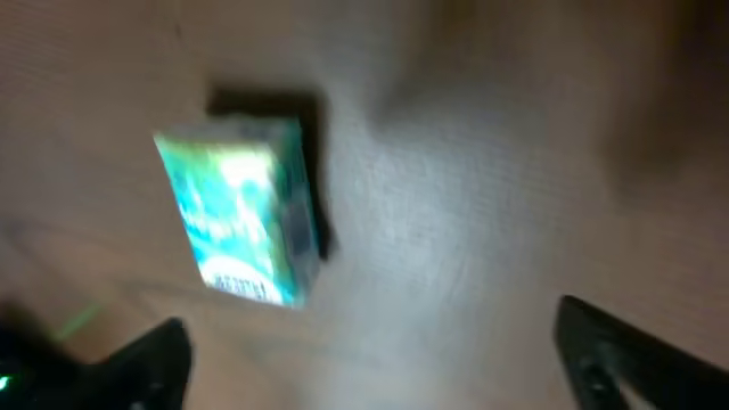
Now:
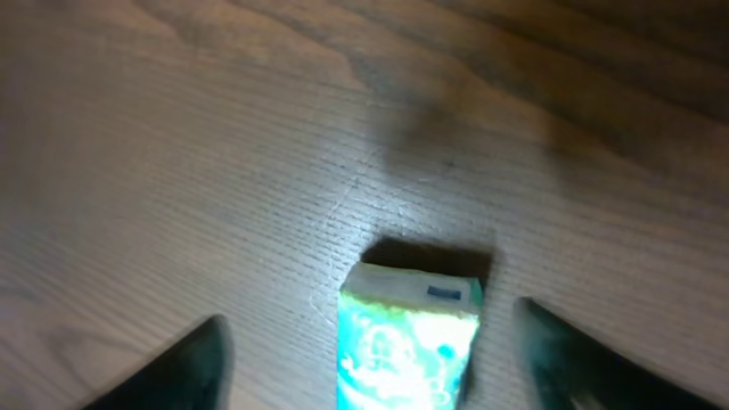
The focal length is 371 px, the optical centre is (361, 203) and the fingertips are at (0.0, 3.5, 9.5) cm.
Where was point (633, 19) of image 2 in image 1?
out of view
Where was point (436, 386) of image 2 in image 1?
[252, 224]
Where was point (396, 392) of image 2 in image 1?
[219, 232]
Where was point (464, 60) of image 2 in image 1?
out of view
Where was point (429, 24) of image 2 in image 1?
out of view
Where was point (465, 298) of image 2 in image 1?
[277, 136]
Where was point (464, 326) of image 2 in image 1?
[259, 158]
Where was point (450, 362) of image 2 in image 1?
[255, 197]
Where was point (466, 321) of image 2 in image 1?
[260, 153]
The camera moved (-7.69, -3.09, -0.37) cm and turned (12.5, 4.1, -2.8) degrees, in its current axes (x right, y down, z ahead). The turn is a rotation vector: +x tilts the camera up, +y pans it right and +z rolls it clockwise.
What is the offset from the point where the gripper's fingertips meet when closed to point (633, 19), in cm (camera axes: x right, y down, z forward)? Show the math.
In image 1: out of view, so can't triangulate
Depth by eye ≈ 11.1 cm
Right of the camera ≈ 8.3 cm
Down from the camera ≈ -5.6 cm
From the fingertips = (right, down, depth) − fingertips = (8.3, -5.6, 11.1) − (0.0, 3.5, 9.5) = (8.3, -9.1, 1.6) cm
Between the fingers? no
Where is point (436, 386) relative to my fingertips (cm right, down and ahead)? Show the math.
In image 1: (252, 224)
Lens distortion: small
Corrected for the turn = (252, 224) rotated by (-12.5, -4.1, 2.8) degrees = (215, 303)
Parallax in x = 215 − 436 = -221 px
Pixels from centre = 215 − 361 = -146 px
Depth = (focal length × move right − pixels from centre × move ahead) / parallax = (371 × (-7.69) − (-146) × (-0.37)) / (-221) = (-2852.99 − 54.02) / (-221) = -2907.01 / (-221) = 13.2 cm
Right of the camera = (x − centre x) × depth / focal length = (436 − 361) × 13.2 / 371 = 2.7 cm
Down from the camera = (y − centre y) × depth / focal length = (386 − 203) × 13.2 / 371 = 6.5 cm
From the fingertips = (right, down, depth) − fingertips = (2.7, 6.5, 13.2) − (0.0, 3.5, 9.5) = (2.7, 3.0, 3.7) cm
Between the fingers? no
